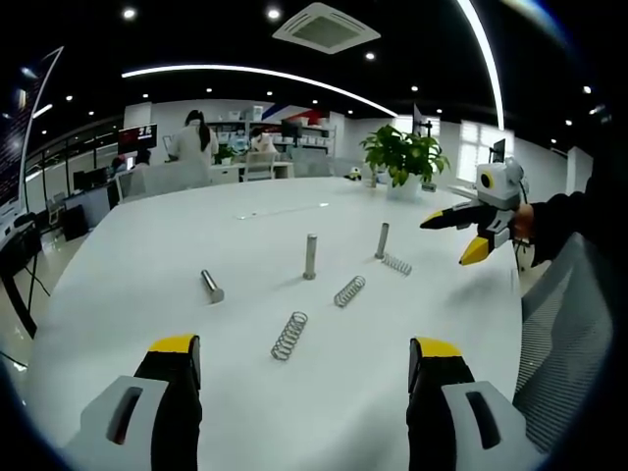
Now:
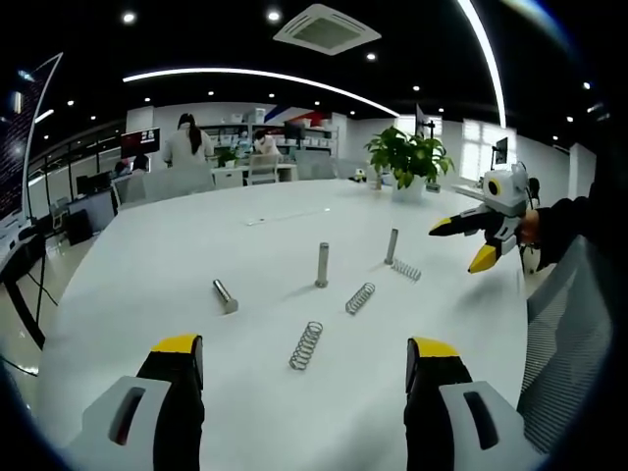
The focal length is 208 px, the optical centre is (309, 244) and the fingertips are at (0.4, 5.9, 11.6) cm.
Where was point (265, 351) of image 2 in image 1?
[249, 341]
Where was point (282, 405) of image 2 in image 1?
[263, 396]
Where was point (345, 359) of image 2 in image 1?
[331, 351]
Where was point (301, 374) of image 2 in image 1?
[284, 364]
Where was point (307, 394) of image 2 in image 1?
[289, 386]
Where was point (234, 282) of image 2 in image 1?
[223, 274]
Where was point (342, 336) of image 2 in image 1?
[330, 328]
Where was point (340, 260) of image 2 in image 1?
[331, 255]
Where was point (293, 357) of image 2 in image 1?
[276, 347]
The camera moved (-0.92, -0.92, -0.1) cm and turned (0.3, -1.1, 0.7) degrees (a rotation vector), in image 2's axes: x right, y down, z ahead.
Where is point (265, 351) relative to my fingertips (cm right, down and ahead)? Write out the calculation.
Same point in image 1: (249, 341)
Lens distortion: large, but it mostly cancels out here
Corrected for the turn = (249, 341) rotated by (-0.3, 1.1, -0.7) degrees = (254, 343)
Shift in x = 254 - 265 = -11 px
Pixels from centre = 254 - 309 = -55 px
Depth = (focal length * move right - pixels from centre * move ahead) / shift = (208 * (-0.92) - (-55) * (-0.1)) / (-11) = (-191.36 - 5.5) / (-11) = -196.86 / (-11) = 17.9 cm
Right of the camera: about -4.3 cm
Down from the camera: about 10.5 cm
Offset = (right, down, depth) - fingertips = (-4.3, 10.5, 17.9) - (0.4, 5.9, 11.6) = (-4.7, 4.6, 6.3) cm
Between the fingers? no
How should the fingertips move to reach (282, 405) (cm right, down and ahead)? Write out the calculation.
Same point in image 1: (263, 396)
Lens distortion: too large to triangulate
Estimated depth: about 12.1 cm
Right of the camera: about -2.1 cm
Down from the camera: about 12.2 cm
Offset = (right, down, depth) - fingertips = (-2.1, 12.2, 12.1) - (0.4, 5.9, 11.6) = (-2.5, 6.3, 0.5) cm
Between the fingers? no
